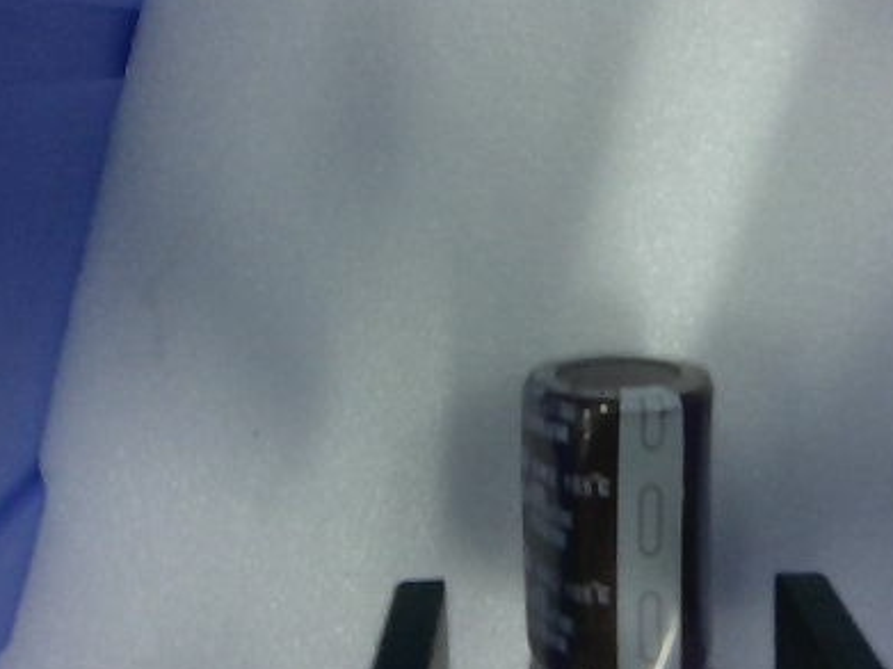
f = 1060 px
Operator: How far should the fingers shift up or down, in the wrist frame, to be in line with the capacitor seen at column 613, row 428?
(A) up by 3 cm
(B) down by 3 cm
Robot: (A) up by 3 cm
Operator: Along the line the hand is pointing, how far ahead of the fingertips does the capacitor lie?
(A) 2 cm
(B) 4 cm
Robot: (A) 2 cm
